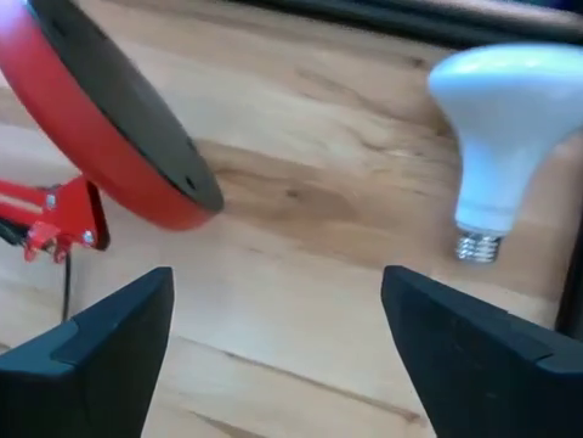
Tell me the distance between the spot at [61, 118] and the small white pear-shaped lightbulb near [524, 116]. 213 mm
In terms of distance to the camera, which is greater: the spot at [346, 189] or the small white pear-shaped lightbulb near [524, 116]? The spot at [346, 189]
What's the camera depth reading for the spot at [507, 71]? 200 mm
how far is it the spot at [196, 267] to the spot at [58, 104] 159 mm
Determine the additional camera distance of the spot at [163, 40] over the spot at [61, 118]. 154 mm
